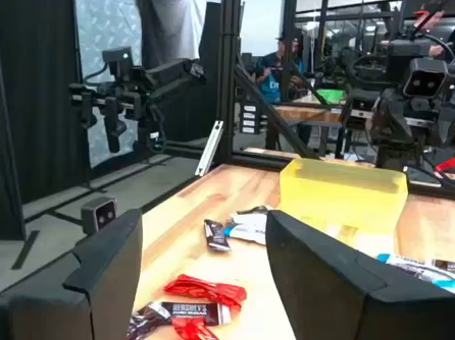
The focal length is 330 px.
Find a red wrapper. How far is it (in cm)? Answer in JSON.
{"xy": [226, 294], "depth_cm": 34.1}
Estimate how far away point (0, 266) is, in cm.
190.0
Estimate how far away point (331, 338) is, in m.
0.072
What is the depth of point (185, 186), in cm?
68.9
